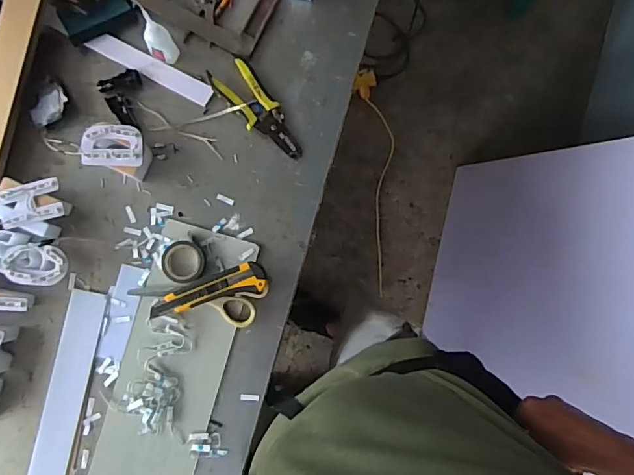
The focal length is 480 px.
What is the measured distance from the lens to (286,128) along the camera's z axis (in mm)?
693

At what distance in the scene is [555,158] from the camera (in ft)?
3.554

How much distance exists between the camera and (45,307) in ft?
2.130

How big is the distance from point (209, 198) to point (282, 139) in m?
0.135

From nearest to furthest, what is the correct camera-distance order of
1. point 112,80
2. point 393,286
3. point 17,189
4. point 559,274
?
1. point 17,189
2. point 112,80
3. point 559,274
4. point 393,286

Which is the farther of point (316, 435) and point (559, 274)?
point (559, 274)

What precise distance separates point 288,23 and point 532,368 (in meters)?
0.869

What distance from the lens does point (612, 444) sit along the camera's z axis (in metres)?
0.442

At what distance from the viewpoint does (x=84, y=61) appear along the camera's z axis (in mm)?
685

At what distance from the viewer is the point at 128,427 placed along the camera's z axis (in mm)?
636

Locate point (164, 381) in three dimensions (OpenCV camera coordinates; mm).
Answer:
(-209, 197, 645)

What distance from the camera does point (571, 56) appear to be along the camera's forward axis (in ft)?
5.039

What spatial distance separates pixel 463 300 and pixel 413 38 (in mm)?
815

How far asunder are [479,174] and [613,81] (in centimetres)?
58.3

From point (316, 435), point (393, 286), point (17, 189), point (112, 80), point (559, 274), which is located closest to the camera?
point (316, 435)

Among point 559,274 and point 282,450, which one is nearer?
point 282,450

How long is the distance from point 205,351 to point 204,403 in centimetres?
7.1

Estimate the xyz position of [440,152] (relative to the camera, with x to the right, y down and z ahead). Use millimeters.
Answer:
(375, -259, 1484)

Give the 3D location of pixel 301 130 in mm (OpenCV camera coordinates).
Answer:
(-23, -156, 696)

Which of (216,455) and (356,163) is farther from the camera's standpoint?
(356,163)

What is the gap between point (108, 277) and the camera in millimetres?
668

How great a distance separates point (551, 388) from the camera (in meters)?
1.027

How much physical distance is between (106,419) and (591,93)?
1596 mm
